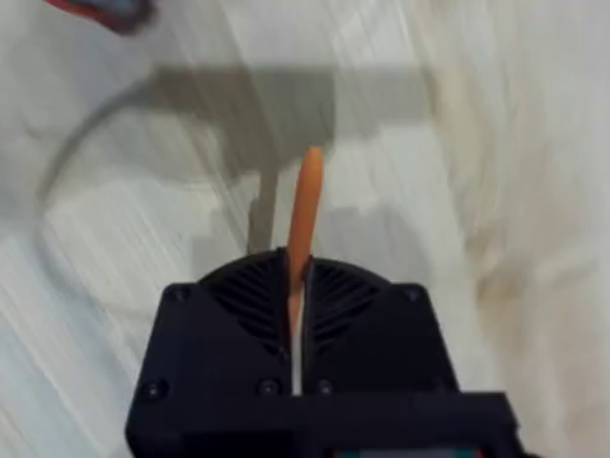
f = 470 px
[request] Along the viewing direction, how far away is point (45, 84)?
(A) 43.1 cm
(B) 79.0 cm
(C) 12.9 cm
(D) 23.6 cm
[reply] (D)
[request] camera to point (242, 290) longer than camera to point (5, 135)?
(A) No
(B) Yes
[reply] (A)
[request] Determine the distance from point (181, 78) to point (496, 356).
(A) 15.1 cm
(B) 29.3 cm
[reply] (B)
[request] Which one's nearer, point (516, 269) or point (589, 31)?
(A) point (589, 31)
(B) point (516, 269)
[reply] (A)
